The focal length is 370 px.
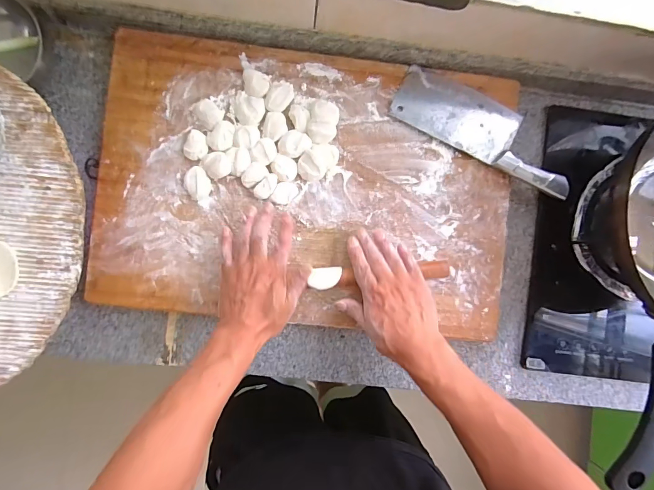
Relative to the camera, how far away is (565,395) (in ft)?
1.892

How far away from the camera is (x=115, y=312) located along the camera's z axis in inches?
20.75

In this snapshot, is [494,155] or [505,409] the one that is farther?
[494,155]

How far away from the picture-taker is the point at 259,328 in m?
0.447

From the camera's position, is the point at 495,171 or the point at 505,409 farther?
the point at 495,171

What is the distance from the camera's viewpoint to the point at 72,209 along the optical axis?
407 millimetres

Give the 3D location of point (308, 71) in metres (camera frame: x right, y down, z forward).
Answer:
(-0.028, -0.252, 0.530)

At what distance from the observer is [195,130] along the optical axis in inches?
20.02

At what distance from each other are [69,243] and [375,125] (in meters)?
0.422

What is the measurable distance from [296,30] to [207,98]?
0.159m

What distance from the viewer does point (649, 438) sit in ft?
1.314

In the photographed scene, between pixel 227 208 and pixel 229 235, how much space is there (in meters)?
0.060

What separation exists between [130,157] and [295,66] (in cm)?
26.9

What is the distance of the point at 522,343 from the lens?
1.875 ft

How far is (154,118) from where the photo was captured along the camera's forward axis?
0.512m

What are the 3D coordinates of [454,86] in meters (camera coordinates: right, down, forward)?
(0.188, -0.235, 0.550)

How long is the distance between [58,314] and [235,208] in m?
0.245

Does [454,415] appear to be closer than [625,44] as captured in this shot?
Yes

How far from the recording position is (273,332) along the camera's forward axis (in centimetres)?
45.9

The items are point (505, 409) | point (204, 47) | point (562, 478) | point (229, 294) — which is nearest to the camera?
point (562, 478)

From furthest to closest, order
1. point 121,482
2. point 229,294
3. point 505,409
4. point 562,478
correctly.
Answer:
point 229,294 > point 505,409 > point 562,478 > point 121,482

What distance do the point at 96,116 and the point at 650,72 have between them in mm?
829

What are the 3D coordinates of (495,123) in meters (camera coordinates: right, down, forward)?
(0.248, -0.180, 0.548)
